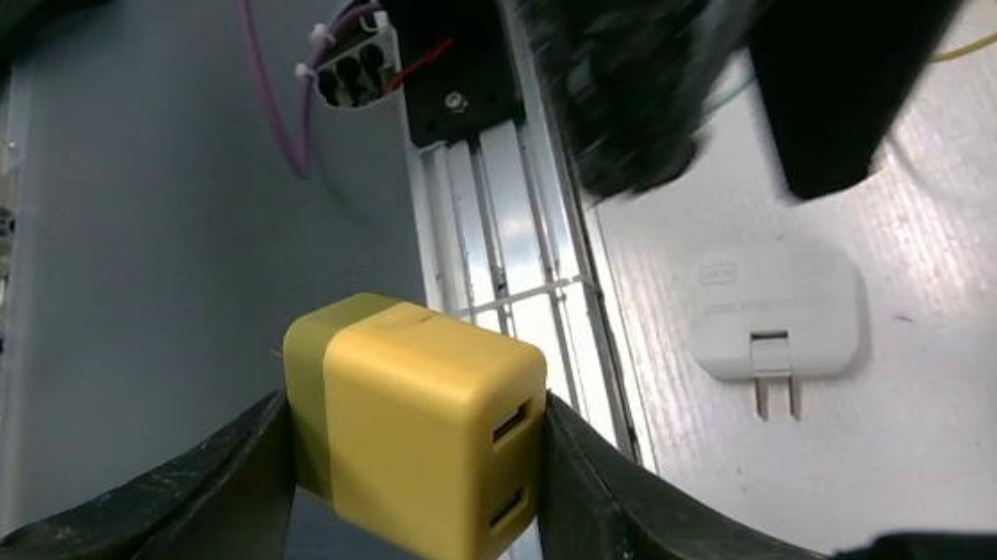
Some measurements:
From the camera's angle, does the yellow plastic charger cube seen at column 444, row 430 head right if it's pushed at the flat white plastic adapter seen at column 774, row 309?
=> yes
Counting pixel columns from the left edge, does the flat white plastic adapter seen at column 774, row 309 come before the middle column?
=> no
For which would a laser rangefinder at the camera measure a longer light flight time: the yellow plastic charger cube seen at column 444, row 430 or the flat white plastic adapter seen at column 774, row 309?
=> the flat white plastic adapter
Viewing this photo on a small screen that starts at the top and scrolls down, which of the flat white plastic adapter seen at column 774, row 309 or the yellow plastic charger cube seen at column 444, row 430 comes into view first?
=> the flat white plastic adapter
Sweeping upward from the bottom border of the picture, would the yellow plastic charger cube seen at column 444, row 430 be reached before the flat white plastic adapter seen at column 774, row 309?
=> yes
